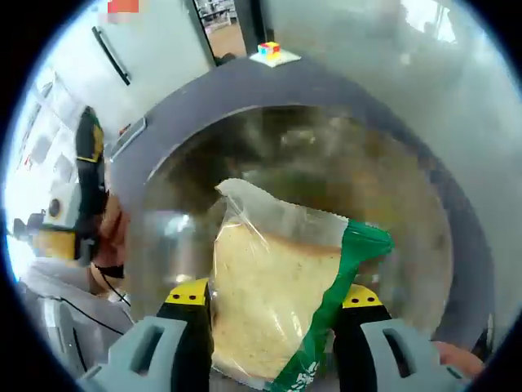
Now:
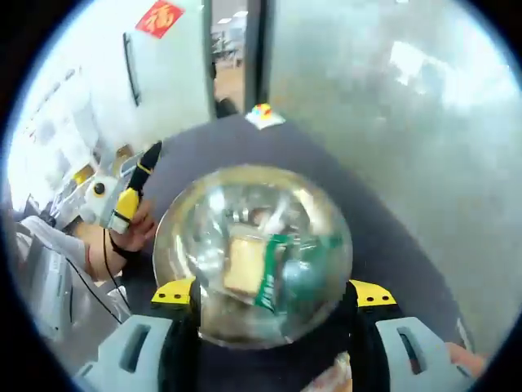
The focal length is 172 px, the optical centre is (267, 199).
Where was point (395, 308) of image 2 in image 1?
on the gripper
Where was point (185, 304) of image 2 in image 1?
on the gripper
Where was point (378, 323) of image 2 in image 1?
on the gripper
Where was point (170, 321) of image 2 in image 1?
on the gripper
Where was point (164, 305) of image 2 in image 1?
on the gripper
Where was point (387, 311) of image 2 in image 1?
on the gripper
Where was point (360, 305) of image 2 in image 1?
on the gripper
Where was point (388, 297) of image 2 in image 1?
on the gripper
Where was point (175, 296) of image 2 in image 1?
on the gripper
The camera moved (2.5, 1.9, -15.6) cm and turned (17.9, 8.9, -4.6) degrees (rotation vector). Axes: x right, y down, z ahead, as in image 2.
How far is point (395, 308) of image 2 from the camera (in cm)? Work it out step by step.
Match in image 1: it moves with the camera, so can't triangulate
Depth by eye ≈ 5.6 cm
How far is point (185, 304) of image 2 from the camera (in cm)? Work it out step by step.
Match in image 1: it moves with the camera, so can't triangulate
Depth by eye ≈ 6.9 cm
